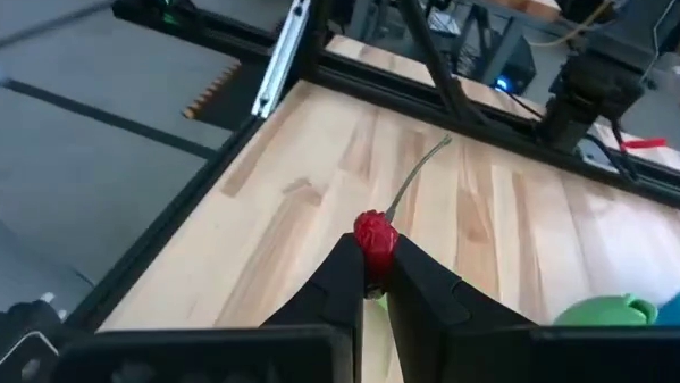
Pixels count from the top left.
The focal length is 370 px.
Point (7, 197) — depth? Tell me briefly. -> 1.225 m, roughly.
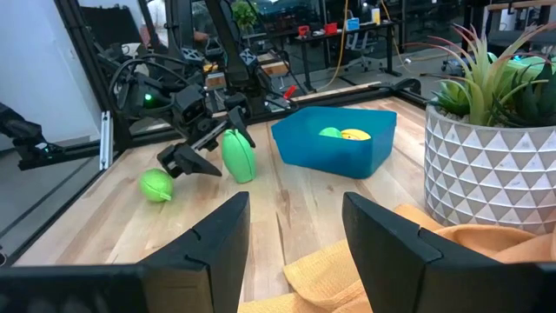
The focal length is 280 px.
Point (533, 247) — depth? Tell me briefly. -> 0.224 m, roughly.
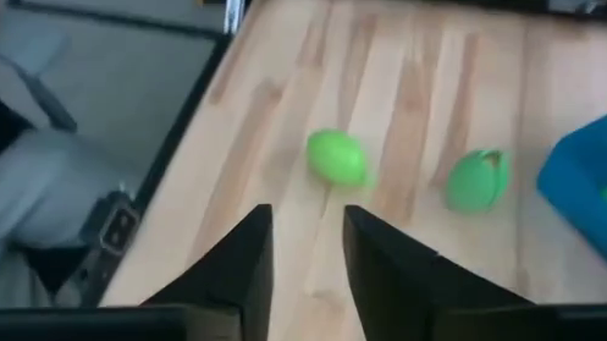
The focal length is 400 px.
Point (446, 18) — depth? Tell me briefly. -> 0.542 m, roughly.
